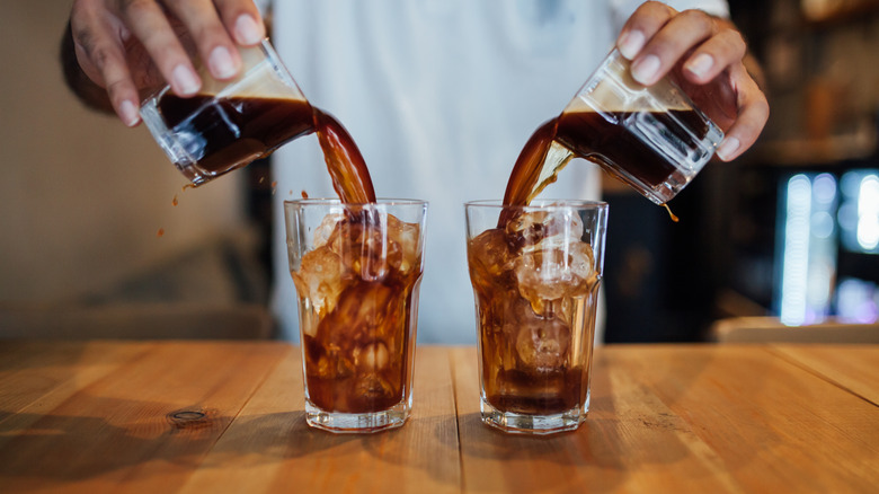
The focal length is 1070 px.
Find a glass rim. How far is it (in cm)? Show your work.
Location: (539, 204)
Edges: (464, 204), (606, 203)
Size in the image = sqrt((606 - 464)^2 + (204 - 203)^2) = 142 px
Physical size ≈ 8.7 cm
Distance = focal length * physical size / size in the image = 1070 * 8.7 / 142 = 65.6 cm
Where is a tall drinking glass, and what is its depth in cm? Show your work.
Location: (534, 309)
Edges: (534, 433), (536, 201)
Size in the image = sqrt((536 - 534)^2 + (433 - 201)^2) = 232 px
Physical size ≈ 13.8 cm
Distance = focal length * physical size / size in the image = 1070 * 13.8 / 232 = 63.6 cm
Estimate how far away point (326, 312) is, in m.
0.635
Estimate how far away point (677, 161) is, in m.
0.651
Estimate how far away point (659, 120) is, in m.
0.636
